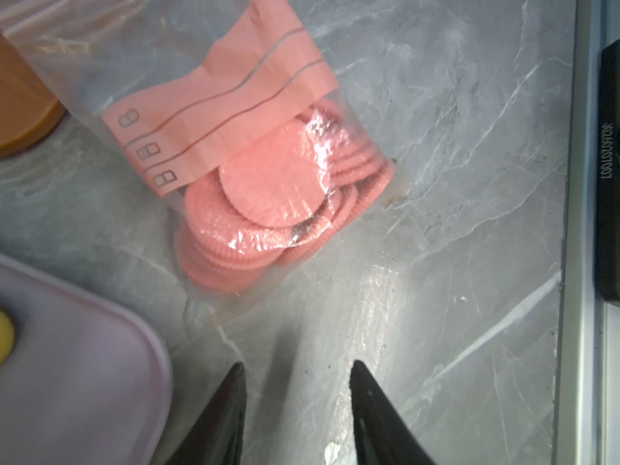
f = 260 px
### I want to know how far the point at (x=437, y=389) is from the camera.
14.2cm.

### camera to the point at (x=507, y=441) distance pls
14.6cm.

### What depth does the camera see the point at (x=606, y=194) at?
18.7cm.

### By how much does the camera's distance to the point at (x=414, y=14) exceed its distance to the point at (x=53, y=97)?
6.3cm.

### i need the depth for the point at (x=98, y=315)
11.4cm.

